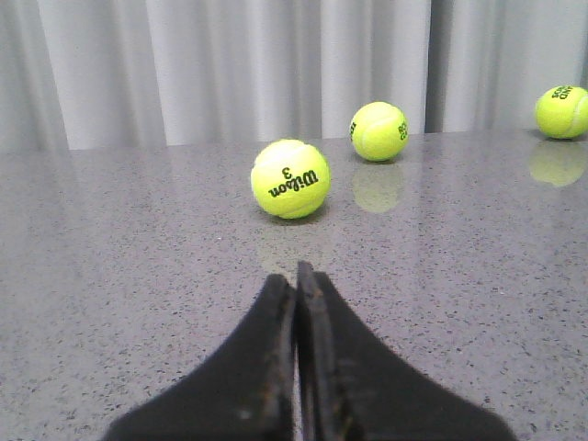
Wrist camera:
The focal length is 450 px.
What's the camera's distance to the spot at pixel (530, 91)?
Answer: ~65.6 cm
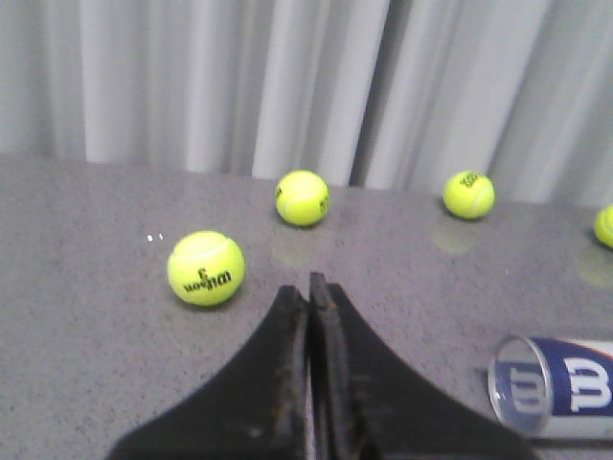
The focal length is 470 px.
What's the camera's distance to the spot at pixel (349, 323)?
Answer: ~9.7 cm
